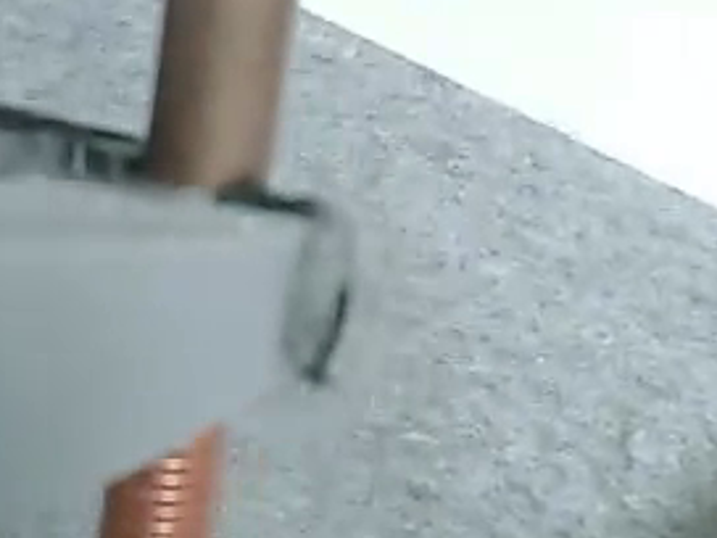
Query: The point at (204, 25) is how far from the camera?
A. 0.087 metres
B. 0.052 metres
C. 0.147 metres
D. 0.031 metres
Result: A. 0.087 metres
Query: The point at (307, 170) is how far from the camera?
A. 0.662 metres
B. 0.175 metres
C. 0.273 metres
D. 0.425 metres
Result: D. 0.425 metres
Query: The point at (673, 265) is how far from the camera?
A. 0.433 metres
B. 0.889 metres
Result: A. 0.433 metres
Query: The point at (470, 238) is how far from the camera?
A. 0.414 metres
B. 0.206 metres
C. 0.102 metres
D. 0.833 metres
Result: A. 0.414 metres
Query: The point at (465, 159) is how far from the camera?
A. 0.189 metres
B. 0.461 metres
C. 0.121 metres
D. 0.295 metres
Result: B. 0.461 metres
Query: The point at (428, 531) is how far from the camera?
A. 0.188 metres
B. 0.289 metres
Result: B. 0.289 metres
